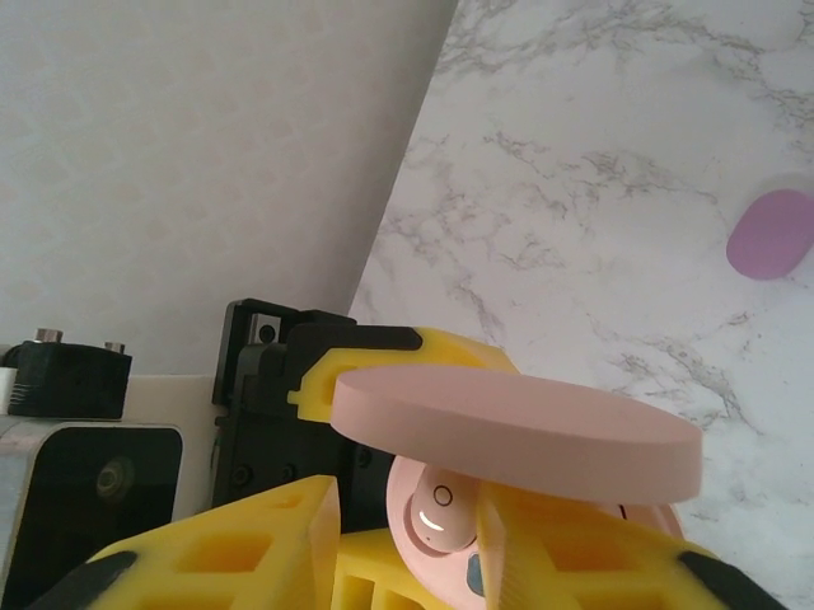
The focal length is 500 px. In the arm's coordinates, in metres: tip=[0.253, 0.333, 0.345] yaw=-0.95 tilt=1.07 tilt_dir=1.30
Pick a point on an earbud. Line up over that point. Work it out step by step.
Earbud: at (439, 515)
Where the gripper would land: (435, 498)
Gap right in the picture: about 0.000 m
Gap up in the picture: about -0.003 m
Picture right, in the arm's axes = (cos(yaw), sin(yaw)) = (cos(-0.95), sin(-0.95)) = (0.582, -0.813)
Picture up, in the arm's axes = (-sin(yaw), cos(yaw)) = (0.813, 0.582)
Move = gap right * picture right + gap up * picture up = 0.000 * (0.582, -0.813) + (-0.003) * (0.813, 0.582) = (-0.002, -0.002) m
Target = tip + move = (0.253, 0.333) + (-0.002, -0.002) = (0.251, 0.331) m
Length of the move = sqrt((-0.002)^2 + (-0.002)^2) = 0.003 m
Lined up to begin with (within 0.02 m)? 0.003 < 0.02, so yes
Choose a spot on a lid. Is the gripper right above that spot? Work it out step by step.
Lid: at (509, 432)
Where the gripper would land: (435, 498)
Gap right in the picture: about 0.034 m
Gap up in the picture: about 0.010 m
Picture right, in the arm's axes = (cos(yaw), sin(yaw)) = (cos(-0.95), sin(-0.95)) = (0.582, -0.813)
Picture up, in the arm's axes = (-sin(yaw), cos(yaw)) = (0.813, 0.582)
Move = gap right * picture right + gap up * picture up = 0.034 * (0.582, -0.813) + 0.010 * (0.813, 0.582) = (0.028, -0.022) m
Target = tip + move = (0.253, 0.333) + (0.028, -0.022) = (0.281, 0.311) m
Length of the move = sqrt(0.028^2 + (-0.022)^2) = 0.036 m
Lined up (within 0.02 m)? 0.036 >= 0.02, so no
